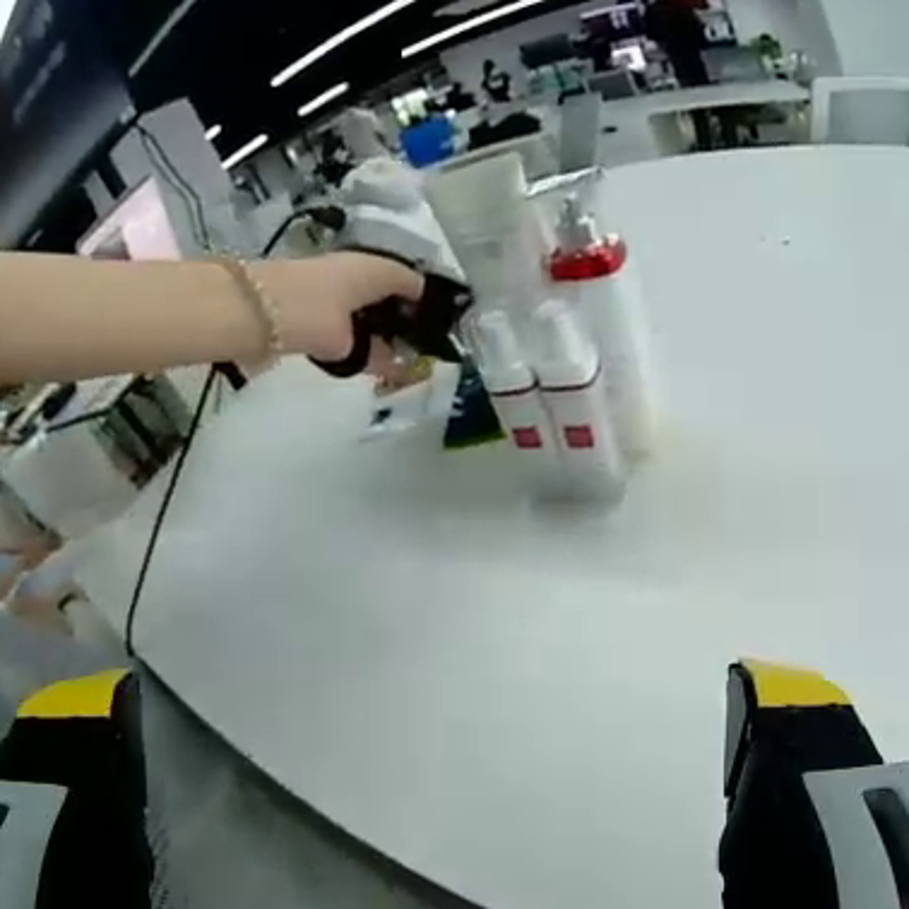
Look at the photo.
required jaw opening for the small white bottle at (592,467): 3.2 centimetres
